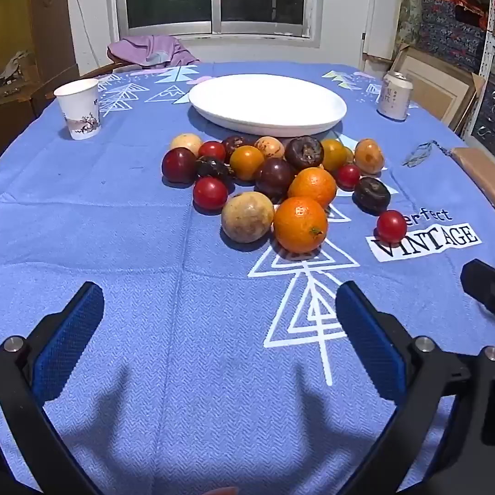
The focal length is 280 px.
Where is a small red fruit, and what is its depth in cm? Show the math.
Location: (209, 192)
Edges: (193, 193), (227, 193)
Apparent span = 227 − 193 = 34 px
Actual span ≈ 3.2 cm
Distance from the camera = focal length × actual span / apparent span = 280 × 3.2 / 34 = 26.4 cm
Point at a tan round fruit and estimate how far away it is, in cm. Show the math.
Location: (247, 215)
Edges: (221, 217), (272, 217)
Apparent span = 272 − 221 = 51 px
Actual span ≈ 4.2 cm
Distance from the camera = focal length × actual span / apparent span = 280 × 4.2 / 51 = 23.1 cm
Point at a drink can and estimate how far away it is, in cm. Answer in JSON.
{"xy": [395, 95], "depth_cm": 42.9}
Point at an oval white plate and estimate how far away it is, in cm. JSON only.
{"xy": [250, 103], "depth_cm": 46.6}
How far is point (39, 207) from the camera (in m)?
0.273
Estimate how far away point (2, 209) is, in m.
0.268
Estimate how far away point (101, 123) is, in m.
0.441
